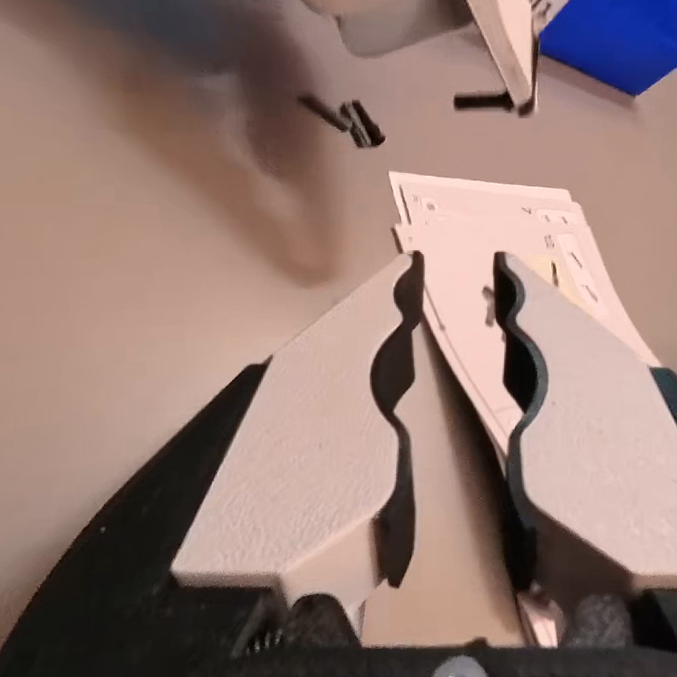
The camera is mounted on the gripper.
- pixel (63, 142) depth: 21.0 cm
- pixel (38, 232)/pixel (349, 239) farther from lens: pixel (349, 239)
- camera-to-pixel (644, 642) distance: 5.9 cm
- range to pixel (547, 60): 35.7 cm
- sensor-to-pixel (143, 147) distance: 22.0 cm
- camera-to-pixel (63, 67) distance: 22.1 cm
